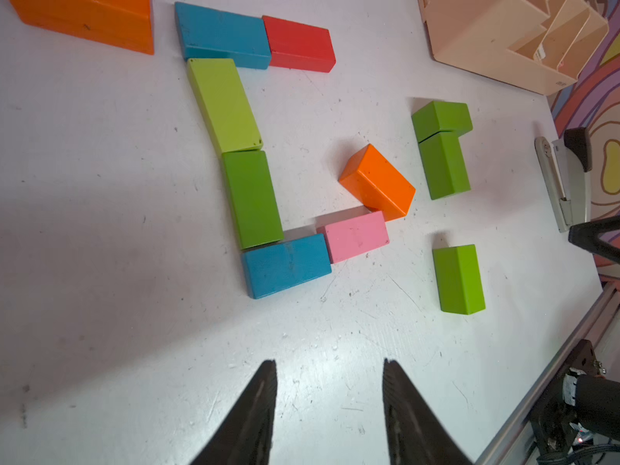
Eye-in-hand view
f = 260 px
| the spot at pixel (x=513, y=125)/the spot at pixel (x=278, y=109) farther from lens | spot at pixel (x=513, y=125) |
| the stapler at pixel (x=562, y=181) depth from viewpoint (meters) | 0.388 |
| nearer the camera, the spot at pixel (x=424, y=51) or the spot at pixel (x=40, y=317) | spot at pixel (x=40, y=317) |
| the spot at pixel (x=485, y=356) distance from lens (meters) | 0.280 |
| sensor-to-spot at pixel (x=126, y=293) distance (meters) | 0.153 |
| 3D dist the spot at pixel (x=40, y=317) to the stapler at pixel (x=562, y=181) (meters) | 0.604 |
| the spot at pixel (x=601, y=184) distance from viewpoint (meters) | 0.464 |
